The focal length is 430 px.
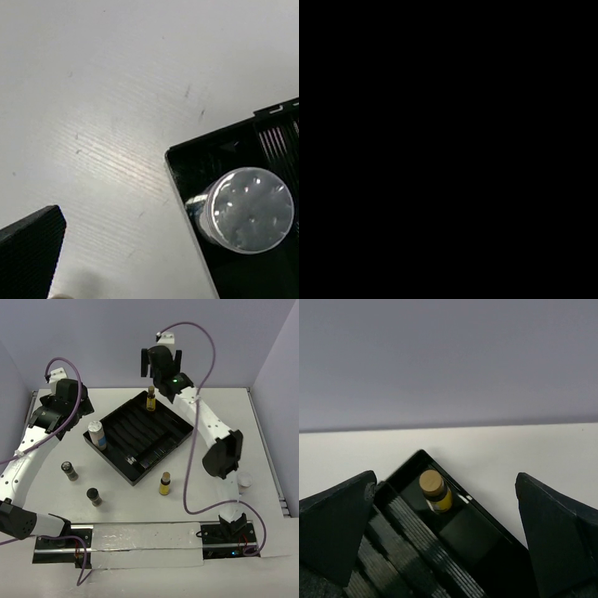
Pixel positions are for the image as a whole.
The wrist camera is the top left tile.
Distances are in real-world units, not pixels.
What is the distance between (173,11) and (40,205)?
9.66 inches

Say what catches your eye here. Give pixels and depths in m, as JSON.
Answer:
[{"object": "white-lidded bottle", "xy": [251, 211], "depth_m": 0.273}]

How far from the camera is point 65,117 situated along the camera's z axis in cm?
44.4

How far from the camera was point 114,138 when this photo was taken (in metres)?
0.439

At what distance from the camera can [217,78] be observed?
0.447m

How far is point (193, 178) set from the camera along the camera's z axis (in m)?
0.427

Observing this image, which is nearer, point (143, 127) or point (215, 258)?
point (215, 258)

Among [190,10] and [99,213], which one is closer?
[99,213]

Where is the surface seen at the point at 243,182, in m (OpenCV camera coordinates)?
(0.063, 0.022, 0.278)

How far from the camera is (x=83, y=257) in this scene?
0.419m

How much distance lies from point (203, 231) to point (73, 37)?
0.247 m

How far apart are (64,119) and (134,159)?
0.270 ft

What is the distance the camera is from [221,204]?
0.276 m

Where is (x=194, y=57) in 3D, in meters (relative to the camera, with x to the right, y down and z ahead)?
(0.049, -0.097, 0.452)

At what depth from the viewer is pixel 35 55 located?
456 millimetres

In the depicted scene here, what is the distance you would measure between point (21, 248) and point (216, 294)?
328 mm

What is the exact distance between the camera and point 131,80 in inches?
17.68
